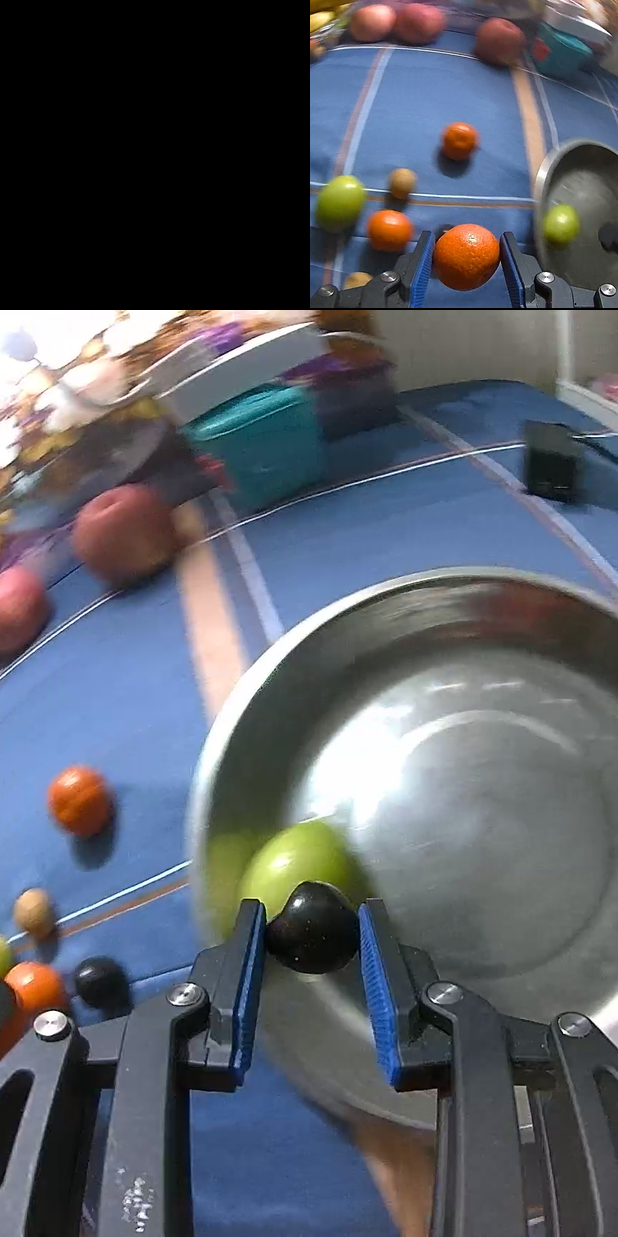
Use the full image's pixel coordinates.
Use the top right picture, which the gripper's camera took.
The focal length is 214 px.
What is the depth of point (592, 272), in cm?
20.6
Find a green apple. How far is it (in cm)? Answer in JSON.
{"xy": [340, 202], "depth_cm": 14.4}
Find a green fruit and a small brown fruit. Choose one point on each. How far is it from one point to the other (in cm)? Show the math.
Green fruit: at (560, 224), depth: about 18.0 cm
Small brown fruit: at (401, 182), depth: about 17.6 cm
Difference in the image plane: about 14.7 cm
Depth difference = 18.0 - 17.6 = 0.4 cm
Distance = sqrt(difference in the image plane^2 + depth difference^2) = sqrt(14.7^2 + 0.4^2) = 14.7 cm
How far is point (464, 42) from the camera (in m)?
0.311
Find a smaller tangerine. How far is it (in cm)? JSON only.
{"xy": [389, 229], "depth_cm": 14.8}
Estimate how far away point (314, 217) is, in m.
0.160
